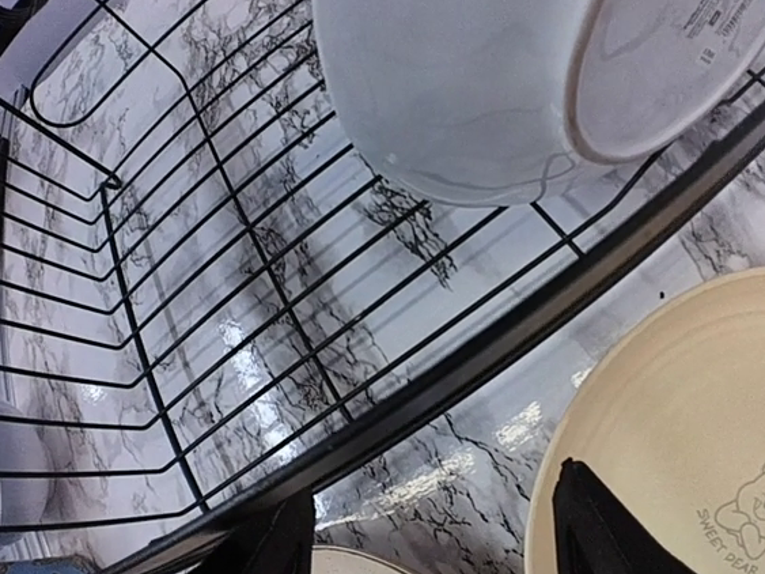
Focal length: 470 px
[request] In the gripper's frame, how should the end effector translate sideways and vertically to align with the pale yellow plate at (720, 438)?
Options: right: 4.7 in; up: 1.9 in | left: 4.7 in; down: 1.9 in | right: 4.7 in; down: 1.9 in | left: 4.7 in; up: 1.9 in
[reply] right: 4.7 in; down: 1.9 in
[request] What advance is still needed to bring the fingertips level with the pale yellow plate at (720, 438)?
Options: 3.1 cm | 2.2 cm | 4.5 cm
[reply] 4.5 cm
